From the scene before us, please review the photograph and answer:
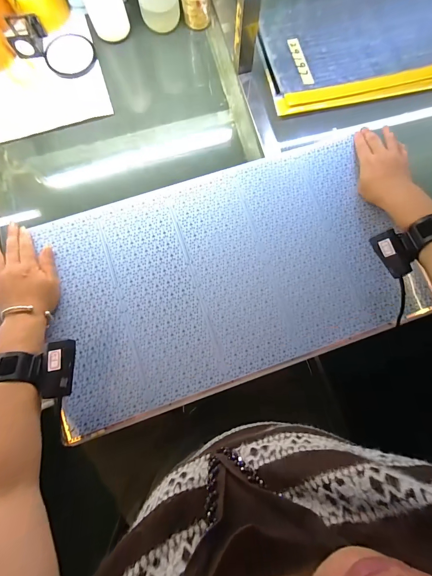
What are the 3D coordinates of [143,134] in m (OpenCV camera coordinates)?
(-0.130, -0.281, 0.491)

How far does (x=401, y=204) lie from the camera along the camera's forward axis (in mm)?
389

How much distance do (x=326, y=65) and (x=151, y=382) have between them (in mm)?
658

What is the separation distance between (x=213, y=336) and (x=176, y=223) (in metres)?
0.199

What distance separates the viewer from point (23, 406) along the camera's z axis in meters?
0.332

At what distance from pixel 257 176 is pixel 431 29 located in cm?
47.6

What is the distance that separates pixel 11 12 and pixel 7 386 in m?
0.645

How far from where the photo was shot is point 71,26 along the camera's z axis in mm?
527

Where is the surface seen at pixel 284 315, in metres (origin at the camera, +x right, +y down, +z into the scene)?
(0.111, 0.044, 0.442)

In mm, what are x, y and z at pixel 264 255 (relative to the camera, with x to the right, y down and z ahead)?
(83, -57, 456)

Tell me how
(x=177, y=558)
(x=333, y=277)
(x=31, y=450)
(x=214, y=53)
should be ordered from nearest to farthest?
1. (x=177, y=558)
2. (x=31, y=450)
3. (x=333, y=277)
4. (x=214, y=53)

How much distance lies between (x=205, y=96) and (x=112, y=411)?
1.874 ft

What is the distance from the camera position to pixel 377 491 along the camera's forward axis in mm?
190

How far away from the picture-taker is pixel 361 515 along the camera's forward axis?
0.196 metres

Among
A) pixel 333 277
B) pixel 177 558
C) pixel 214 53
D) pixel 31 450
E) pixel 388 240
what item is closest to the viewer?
pixel 177 558

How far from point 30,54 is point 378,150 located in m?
0.648

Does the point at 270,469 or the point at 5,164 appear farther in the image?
the point at 5,164

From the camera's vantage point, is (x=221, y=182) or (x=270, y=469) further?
(x=221, y=182)

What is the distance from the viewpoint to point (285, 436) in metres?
0.274

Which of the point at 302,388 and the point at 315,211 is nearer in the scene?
the point at 315,211

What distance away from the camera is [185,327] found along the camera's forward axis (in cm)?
44.1

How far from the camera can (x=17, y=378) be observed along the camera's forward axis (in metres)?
0.344

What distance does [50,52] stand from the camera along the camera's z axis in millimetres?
500
